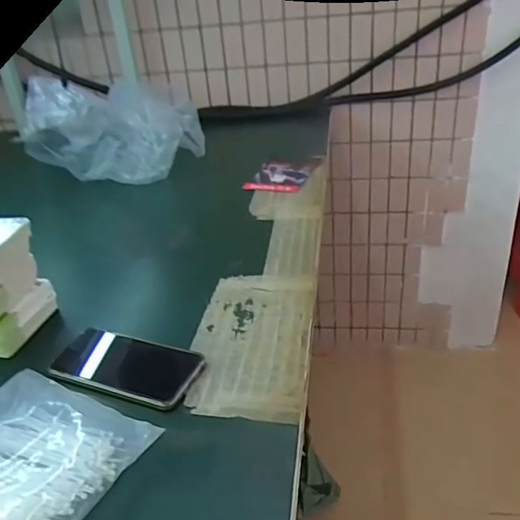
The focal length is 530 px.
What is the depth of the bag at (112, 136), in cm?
87.4
